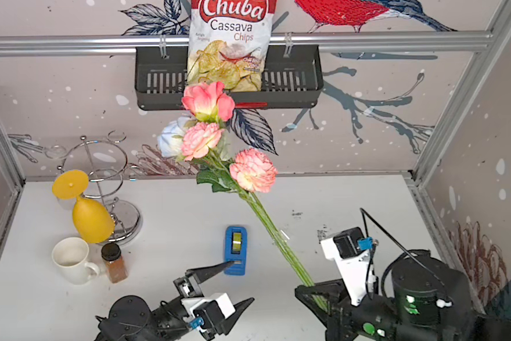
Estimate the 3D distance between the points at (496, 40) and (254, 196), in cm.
72.8
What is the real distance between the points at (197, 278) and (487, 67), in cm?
87.3
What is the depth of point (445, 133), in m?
1.145
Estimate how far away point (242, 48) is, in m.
0.875
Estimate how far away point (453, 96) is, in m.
1.070
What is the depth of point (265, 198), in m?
0.653
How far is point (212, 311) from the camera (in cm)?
57.1
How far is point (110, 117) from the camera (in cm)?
113.4
